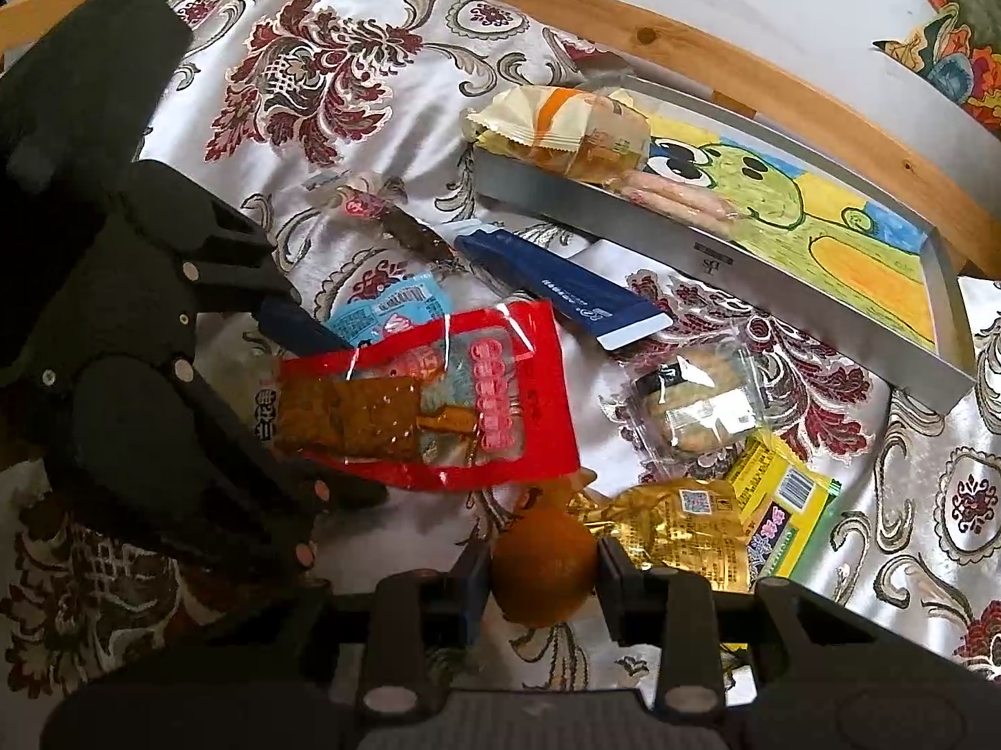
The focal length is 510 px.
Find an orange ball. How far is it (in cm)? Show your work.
Position in the image: (545, 559)
Edge pixels: (501, 609), (584, 526)
Size in the image = √((584 − 501)² + (609 − 526)²) = 117 px
Real size ≈ 3.2 cm
Distance from the camera = focal length × real size / size in the image = 510 × 3.2 / 117 = 13.9 cm
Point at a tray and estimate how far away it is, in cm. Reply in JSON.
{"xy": [830, 254], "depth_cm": 32.9}
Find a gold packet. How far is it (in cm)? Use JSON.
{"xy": [683, 522], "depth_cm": 20.7}
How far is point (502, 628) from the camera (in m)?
0.172
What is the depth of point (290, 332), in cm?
18.8
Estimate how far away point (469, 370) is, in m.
0.200
